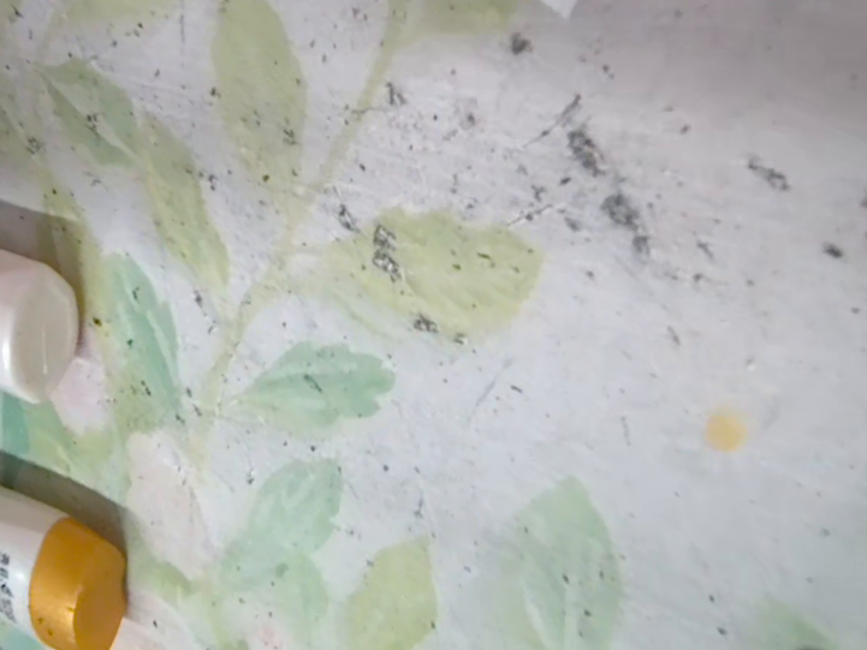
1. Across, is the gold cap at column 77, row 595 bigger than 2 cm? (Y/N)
Y.
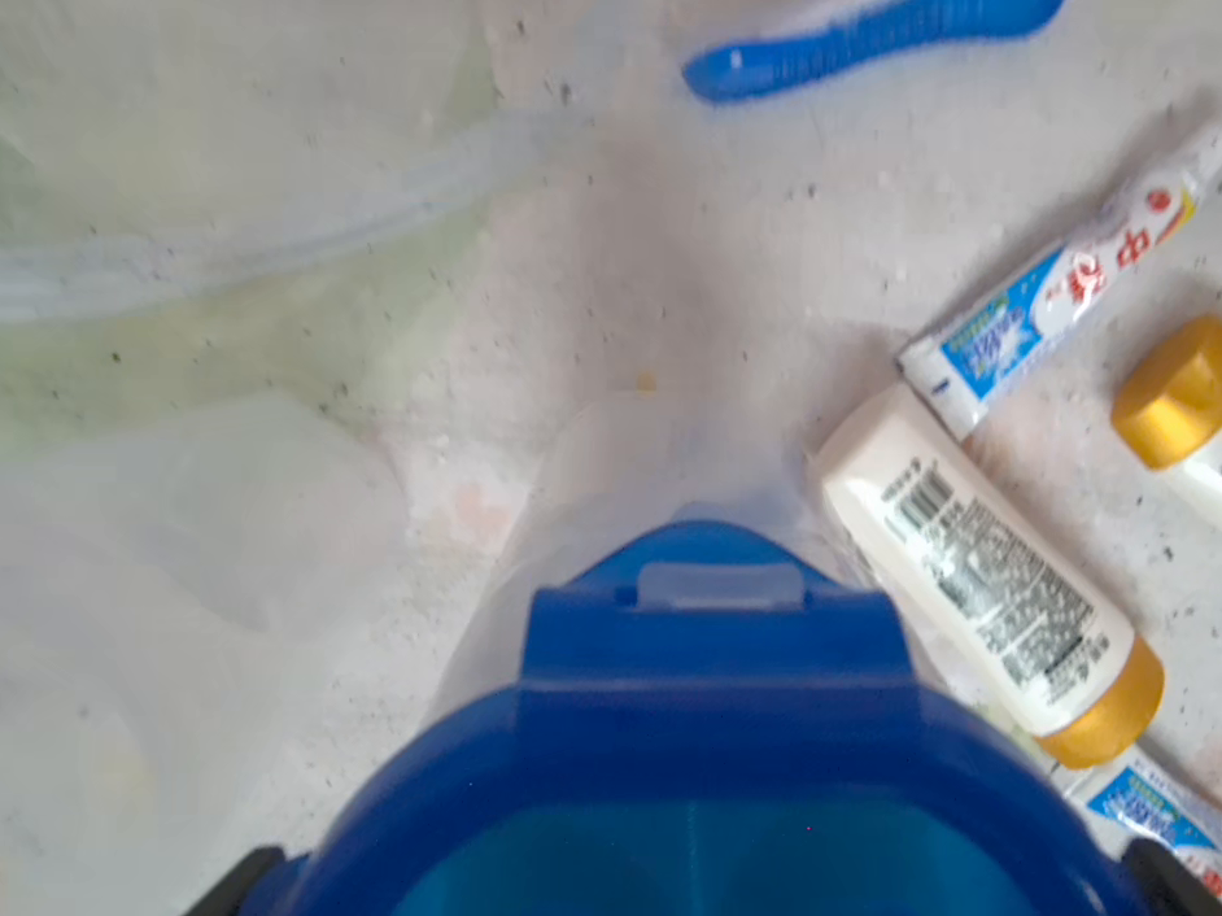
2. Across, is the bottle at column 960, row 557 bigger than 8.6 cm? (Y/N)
N.
